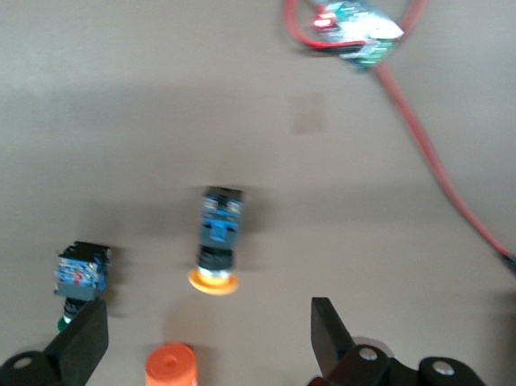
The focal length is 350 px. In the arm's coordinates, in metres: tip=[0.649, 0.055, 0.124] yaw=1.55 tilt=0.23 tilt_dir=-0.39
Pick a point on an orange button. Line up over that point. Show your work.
Orange button: at (171, 364)
Spot straight below the gripper: (230, 220)
Offset right in the picture ≈ -0.057 m
Offset up in the picture ≈ -0.149 m
Picture right, in the arm's axes = (cos(yaw), sin(yaw)) = (cos(1.55), sin(1.55)) = (0.021, 1.000)
Picture up, in the arm's axes = (-sin(yaw), cos(yaw)) = (-1.000, 0.021)
Move = offset right × picture right + offset up × picture up = -0.057 × (0.021, 1.000) + (-0.149) × (-1.000, 0.021) = (0.148, -0.060) m
Target = tip + move = (0.649, 0.055) + (0.148, -0.060) = (0.797, -0.005) m
Length of the move = √(0.148² + (-0.060)²) = 0.160 m
Lined up before the move (within 0.02 m)? 0.160 ≥ 0.02, so no
